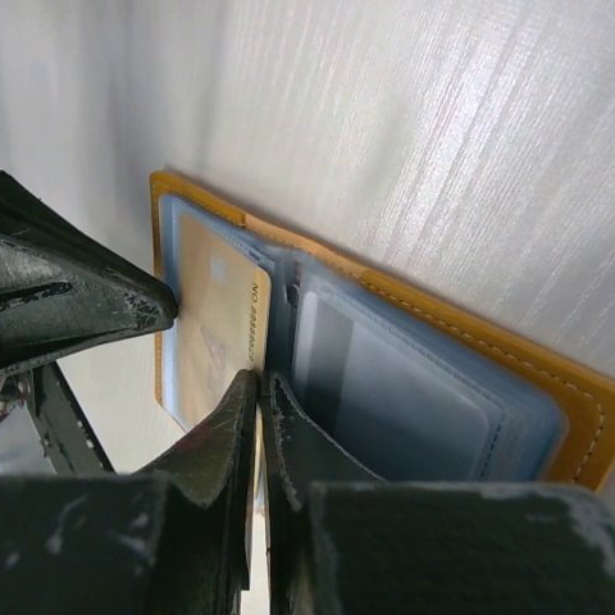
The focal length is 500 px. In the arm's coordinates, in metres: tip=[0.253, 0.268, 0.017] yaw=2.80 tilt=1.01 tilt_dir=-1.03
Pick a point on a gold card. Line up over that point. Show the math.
Gold card: pixel (224, 288)
Going straight down, the gripper lands at: (279, 373)
Offset right in the image ≈ -0.011 m
Offset up in the image ≈ 0.026 m
Image right, in the arm's axes = (cos(yaw), sin(yaw)) = (cos(2.80), sin(2.80)) = (-0.942, 0.335)
Image up, in the arm's axes = (-sin(yaw), cos(yaw)) = (-0.335, -0.942)
Move = offset right * image right + offset up * image up = -0.011 * (-0.942, 0.335) + 0.026 * (-0.335, -0.942) = (0.002, -0.028) m
Target = tip + move = (0.253, 0.268) + (0.002, -0.028) = (0.255, 0.240) m
Length of the move = sqrt(0.002^2 + (-0.028)^2) = 0.028 m
Lined up to begin with (within 0.02 m)? 0.028 >= 0.02, so no
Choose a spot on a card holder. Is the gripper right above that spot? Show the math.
Card holder: pixel (426, 391)
Going straight down, the gripper lands at: (279, 373)
Offset right in the image ≈ 0.057 m
Offset up in the image ≈ 0.020 m (as if seen from straight overhead; perspective puts the point's pixel below the landing spot)
Image right, in the arm's axes = (cos(yaw), sin(yaw)) = (cos(2.80), sin(2.80)) = (-0.942, 0.335)
Image up, in the arm's axes = (-sin(yaw), cos(yaw)) = (-0.335, -0.942)
Move = offset right * image right + offset up * image up = 0.057 * (-0.942, 0.335) + 0.020 * (-0.335, -0.942) = (-0.060, 0.000) m
Target = tip + move = (0.253, 0.268) + (-0.060, 0.000) = (0.193, 0.268) m
Length of the move = sqrt((-0.060)^2 + 0.000^2) = 0.060 m
Lined up (within 0.02 m)? 0.060 >= 0.02, so no
